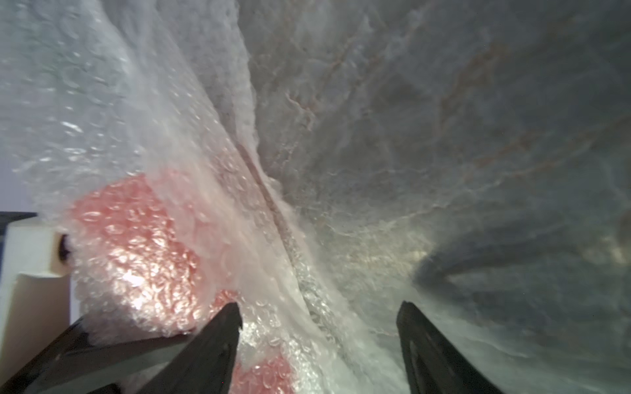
To grasp the bubble wrap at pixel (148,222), the jaws have to slide left.
The axial distance from the jaws to the bubble wrap is 3.9cm.
In my own camera frame, to point at the bubble wrap I have to go up.
